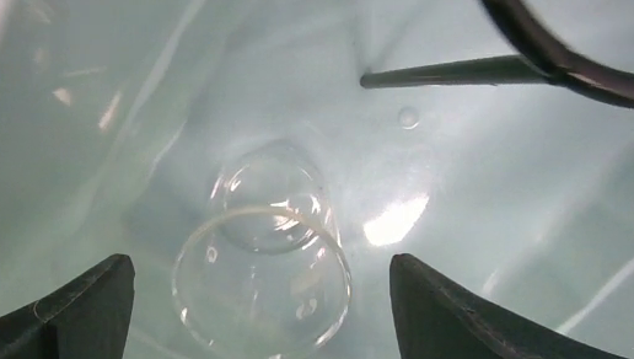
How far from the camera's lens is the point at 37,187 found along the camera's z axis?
22.9 centimetres

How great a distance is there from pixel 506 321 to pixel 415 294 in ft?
0.099

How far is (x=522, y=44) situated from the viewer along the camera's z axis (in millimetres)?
89

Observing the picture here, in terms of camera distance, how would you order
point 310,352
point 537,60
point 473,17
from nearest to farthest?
1. point 537,60
2. point 473,17
3. point 310,352

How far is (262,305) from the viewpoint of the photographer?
25.2 cm

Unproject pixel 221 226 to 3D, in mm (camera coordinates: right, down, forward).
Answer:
(-43, 21, 236)

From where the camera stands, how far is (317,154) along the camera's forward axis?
22.6cm

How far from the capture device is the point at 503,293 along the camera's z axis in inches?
9.93

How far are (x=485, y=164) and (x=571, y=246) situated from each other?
0.058 m

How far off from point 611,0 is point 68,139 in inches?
8.73

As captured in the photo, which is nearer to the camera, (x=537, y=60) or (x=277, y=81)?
(x=537, y=60)

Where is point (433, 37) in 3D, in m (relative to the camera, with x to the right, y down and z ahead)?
(0.044, -0.054, 0.213)

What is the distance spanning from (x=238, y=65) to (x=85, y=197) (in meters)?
0.092

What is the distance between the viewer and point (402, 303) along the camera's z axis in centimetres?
13.8

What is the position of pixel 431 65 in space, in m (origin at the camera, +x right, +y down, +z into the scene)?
(0.044, -0.044, 0.214)

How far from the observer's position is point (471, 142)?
22.7 centimetres

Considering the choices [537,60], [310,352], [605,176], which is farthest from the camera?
[310,352]

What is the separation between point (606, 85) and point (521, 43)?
0.050ft

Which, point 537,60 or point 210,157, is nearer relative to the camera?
point 537,60

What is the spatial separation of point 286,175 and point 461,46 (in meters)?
0.085

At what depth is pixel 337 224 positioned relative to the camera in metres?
0.237

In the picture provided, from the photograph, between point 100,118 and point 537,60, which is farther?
point 100,118

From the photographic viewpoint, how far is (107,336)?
0.391 feet
